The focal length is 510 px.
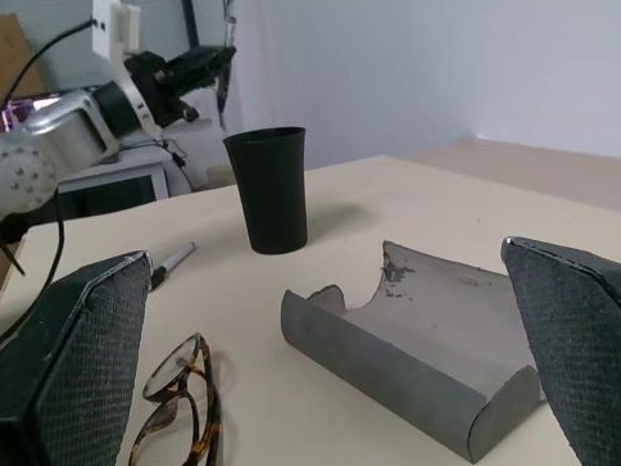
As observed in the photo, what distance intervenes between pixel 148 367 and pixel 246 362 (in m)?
0.07

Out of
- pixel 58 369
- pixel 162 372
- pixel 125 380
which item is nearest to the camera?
pixel 58 369

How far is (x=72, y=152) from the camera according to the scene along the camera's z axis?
1.345 feet

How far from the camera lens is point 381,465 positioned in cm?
23.6

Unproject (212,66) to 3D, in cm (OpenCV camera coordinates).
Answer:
(-8.7, -14.8, 44.4)

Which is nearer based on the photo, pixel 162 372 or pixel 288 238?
pixel 162 372

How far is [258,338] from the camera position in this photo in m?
0.35

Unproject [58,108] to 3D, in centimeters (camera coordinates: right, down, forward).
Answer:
(-21.1, -10.5, 40.9)

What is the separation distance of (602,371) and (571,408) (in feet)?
0.04

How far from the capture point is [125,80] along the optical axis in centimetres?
41.3

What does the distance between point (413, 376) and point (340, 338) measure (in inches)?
2.11

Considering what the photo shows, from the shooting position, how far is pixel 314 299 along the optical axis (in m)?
0.35

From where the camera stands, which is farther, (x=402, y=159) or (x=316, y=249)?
(x=402, y=159)

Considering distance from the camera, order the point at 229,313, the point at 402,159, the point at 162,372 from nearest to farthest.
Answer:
the point at 162,372 → the point at 229,313 → the point at 402,159

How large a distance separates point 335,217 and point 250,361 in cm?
29.3

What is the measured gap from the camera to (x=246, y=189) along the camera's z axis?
0.49 meters

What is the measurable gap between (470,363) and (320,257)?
0.685ft

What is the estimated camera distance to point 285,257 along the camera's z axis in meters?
0.49

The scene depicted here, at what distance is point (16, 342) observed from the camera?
6.3cm

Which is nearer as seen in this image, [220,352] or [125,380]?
[125,380]

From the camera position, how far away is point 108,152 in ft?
1.42

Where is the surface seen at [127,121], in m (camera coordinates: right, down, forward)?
(-0.158, -0.097, 0.426)

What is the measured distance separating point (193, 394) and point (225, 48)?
30.2 centimetres
